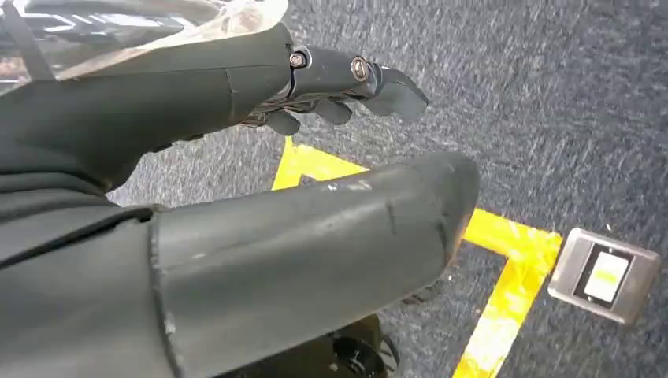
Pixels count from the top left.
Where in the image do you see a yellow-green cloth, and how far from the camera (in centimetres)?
I don't see the yellow-green cloth anywhere in the frame.
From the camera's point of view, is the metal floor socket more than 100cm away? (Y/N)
N.
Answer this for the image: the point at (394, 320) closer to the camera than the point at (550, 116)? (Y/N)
N.
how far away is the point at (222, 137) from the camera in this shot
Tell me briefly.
I'd estimate 86.6cm.
